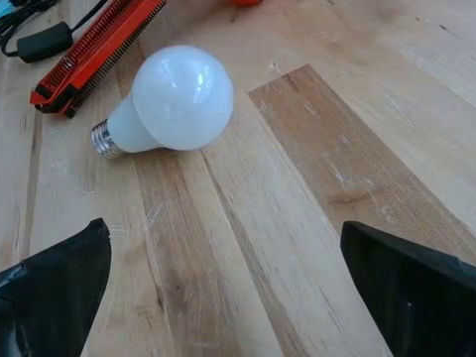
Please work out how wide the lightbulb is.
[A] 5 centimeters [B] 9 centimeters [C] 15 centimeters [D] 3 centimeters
A
